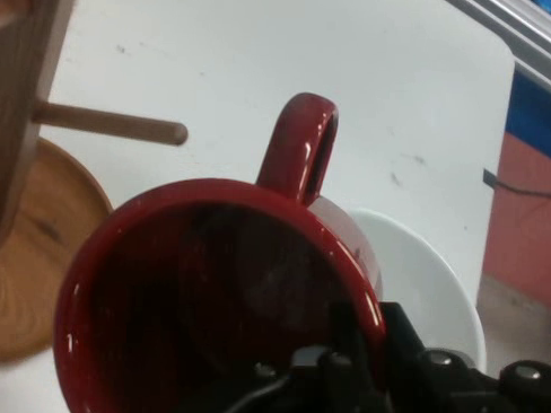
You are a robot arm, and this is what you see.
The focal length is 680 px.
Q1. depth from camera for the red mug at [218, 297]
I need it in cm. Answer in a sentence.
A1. From the viewpoint of this photo, the red mug at [218, 297] is 22.3 cm away.

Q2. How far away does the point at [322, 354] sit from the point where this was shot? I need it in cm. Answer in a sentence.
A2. The camera is separated from the point at [322, 354] by 14.0 cm.

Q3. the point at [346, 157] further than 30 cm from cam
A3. Yes

